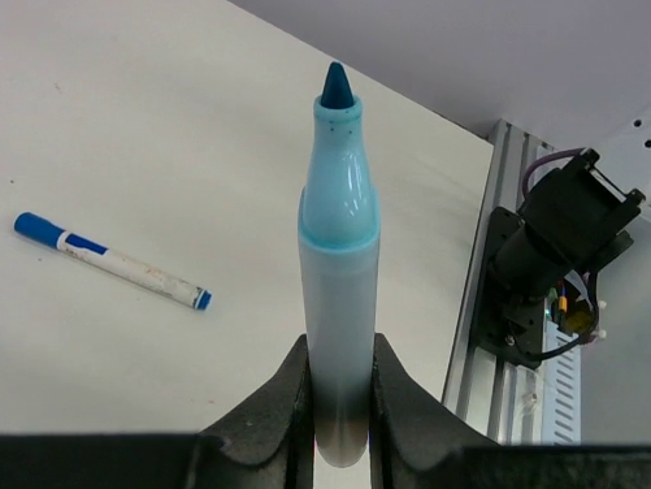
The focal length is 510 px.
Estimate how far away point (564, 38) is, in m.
0.627
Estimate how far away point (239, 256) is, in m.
0.421
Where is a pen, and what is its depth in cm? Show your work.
Pixel: (31, 226)
Edge pixels: (17, 220), (208, 303)
Apparent span = sqrt((208 - 17)**2 + (303 - 220)**2) = 208 px
True span ~ 14.5 cm
Distance from the camera = focal length * true span / apparent span = 510 * 14.5 / 208 = 35.6 cm
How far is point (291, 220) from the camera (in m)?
0.466
